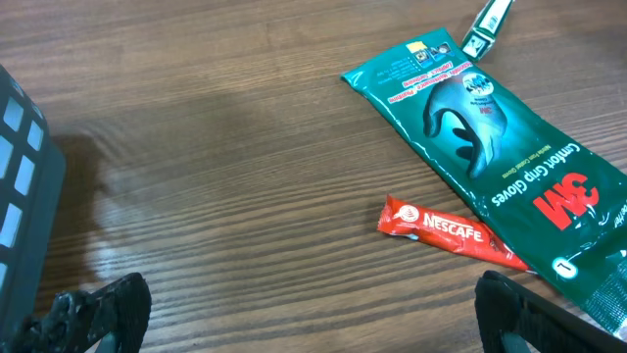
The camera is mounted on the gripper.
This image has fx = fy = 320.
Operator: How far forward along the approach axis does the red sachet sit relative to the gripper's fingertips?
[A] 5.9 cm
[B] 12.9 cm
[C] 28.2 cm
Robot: [B]
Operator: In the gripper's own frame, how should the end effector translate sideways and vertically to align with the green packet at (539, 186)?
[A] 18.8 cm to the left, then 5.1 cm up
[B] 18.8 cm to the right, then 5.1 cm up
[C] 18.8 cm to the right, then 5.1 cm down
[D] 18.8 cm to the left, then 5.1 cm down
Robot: [C]
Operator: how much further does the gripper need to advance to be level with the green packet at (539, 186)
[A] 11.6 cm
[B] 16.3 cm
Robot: [B]
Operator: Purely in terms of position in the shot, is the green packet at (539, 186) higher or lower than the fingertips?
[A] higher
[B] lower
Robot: [A]
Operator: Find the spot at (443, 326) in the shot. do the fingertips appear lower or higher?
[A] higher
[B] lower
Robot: [A]
